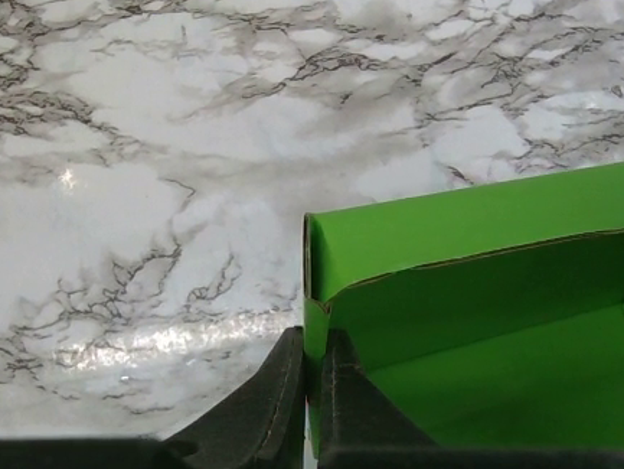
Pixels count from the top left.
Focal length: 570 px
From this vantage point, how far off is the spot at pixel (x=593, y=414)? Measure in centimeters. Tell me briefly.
Looks like 17.3 cm.

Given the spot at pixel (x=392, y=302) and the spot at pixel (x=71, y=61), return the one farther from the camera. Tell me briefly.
The spot at pixel (x=71, y=61) is more distant.

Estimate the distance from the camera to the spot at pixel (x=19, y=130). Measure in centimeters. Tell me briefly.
27.1 cm or so.

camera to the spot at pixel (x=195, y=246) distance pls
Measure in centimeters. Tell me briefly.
25.4 cm from the camera.

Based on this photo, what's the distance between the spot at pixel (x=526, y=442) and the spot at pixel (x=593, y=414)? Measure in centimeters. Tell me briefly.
The distance is about 2.4 cm.

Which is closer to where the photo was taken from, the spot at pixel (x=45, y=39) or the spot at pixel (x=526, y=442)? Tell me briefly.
That's the spot at pixel (x=526, y=442).

